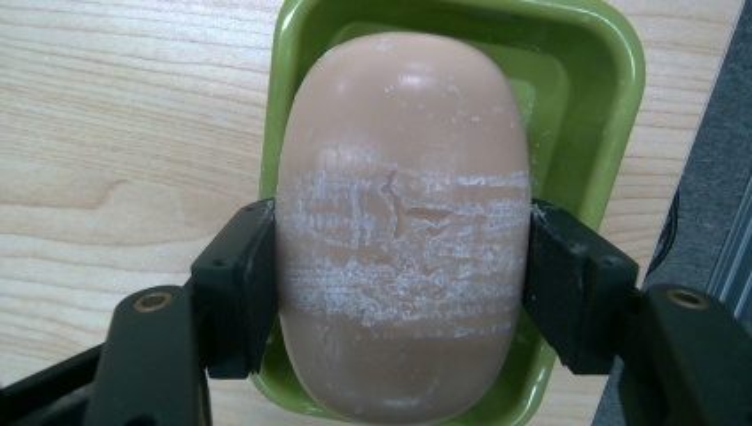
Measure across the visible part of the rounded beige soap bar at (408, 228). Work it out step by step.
Physical span ≈ 5.1 cm
Edges: (277, 228), (527, 228)
Span in the image = 527 - 277 = 250 px
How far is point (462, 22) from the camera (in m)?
0.106
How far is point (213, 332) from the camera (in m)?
0.067
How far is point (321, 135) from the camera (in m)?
0.070
